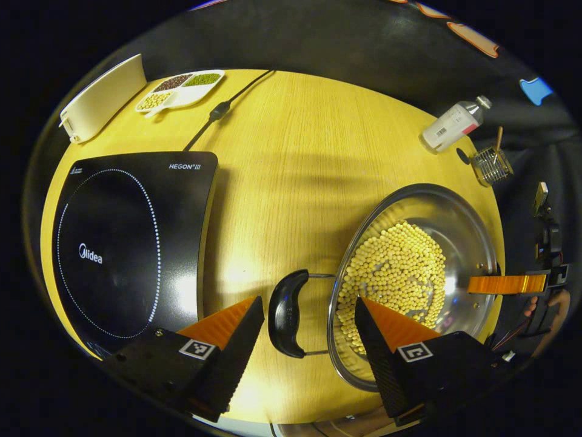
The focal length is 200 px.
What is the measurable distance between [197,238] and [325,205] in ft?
0.464

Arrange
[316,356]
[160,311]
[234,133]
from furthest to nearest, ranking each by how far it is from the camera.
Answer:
[234,133] > [316,356] > [160,311]

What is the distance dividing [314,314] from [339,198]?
0.152 meters

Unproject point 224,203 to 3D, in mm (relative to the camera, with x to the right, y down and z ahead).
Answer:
(-72, -18, 198)

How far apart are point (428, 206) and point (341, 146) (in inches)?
6.00

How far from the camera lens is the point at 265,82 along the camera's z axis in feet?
0.881

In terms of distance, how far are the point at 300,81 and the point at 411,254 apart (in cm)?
39.2

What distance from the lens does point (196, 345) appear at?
65mm

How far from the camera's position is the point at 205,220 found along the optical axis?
5.97 inches

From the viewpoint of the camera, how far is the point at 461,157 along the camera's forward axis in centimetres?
32.2

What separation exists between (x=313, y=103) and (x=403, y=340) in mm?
363

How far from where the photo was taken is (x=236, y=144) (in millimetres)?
227

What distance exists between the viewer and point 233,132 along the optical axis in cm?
23.2

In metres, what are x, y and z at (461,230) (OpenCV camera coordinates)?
(0.235, 0.018, 0.190)

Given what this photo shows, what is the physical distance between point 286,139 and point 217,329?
249mm

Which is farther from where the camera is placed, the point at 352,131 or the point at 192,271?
the point at 352,131

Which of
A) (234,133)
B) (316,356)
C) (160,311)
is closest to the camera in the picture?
(160,311)

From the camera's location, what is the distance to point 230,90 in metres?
0.252

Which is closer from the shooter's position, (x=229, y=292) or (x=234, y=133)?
(x=229, y=292)

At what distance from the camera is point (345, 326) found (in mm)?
171

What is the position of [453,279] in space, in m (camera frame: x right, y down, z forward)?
(0.243, 0.105, 0.201)

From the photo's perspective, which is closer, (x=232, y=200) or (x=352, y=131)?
(x=232, y=200)

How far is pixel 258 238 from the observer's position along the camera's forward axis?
195 mm
